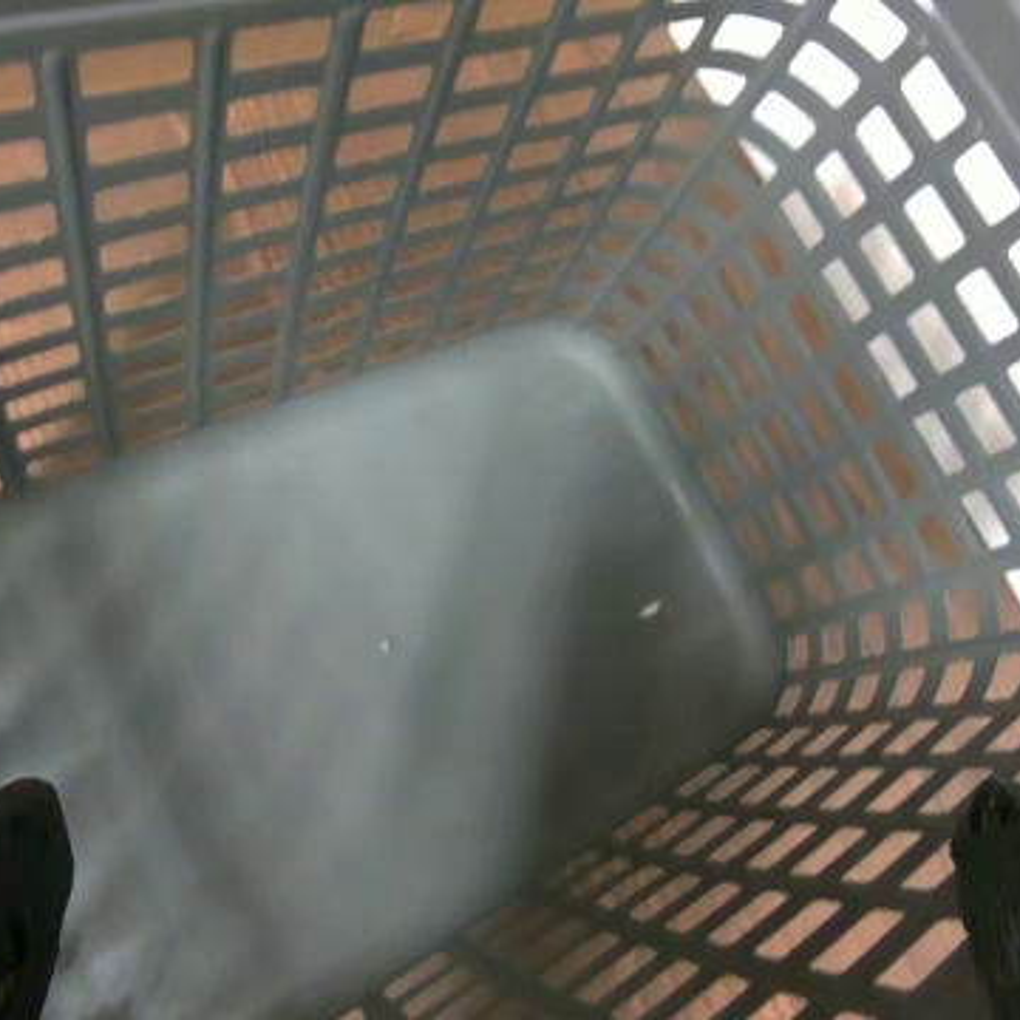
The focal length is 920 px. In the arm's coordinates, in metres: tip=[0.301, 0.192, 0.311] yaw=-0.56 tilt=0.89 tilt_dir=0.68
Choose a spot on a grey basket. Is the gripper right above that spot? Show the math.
Grey basket: pixel (1012, 429)
Going straight down, the gripper lands at: (217, 856)
Gap right in the picture ≈ 0.239 m
Gap up in the picture ≈ 0.144 m
Picture right, in the arm's axes = (cos(yaw), sin(yaw)) = (cos(-0.56), sin(-0.56)) = (0.847, -0.531)
Picture up, in the arm's axes = (-sin(yaw), cos(yaw)) = (0.531, 0.847)
Move = gap right · picture right + gap up · picture up = 0.239 · (0.847, -0.531) + 0.144 · (0.531, 0.847) = (0.279, -0.005) m
Goal = tip + move = (0.301, 0.192) + (0.279, -0.005) = (0.580, 0.187) m
Distance to move = √(0.279² + (-0.005)²) = 0.279 m
Lined up (within 0.02 m)? 0.279 ≥ 0.02, so no
